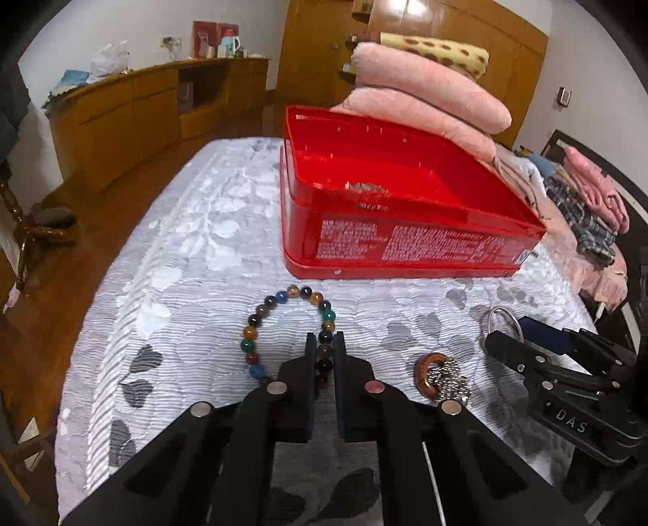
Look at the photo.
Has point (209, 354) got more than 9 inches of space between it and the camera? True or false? False.
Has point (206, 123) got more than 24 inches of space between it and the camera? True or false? True.
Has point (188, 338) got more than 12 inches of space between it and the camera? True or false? False.
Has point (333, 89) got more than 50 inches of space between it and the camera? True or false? True.
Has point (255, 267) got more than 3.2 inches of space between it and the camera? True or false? True.
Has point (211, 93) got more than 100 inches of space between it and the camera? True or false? False.
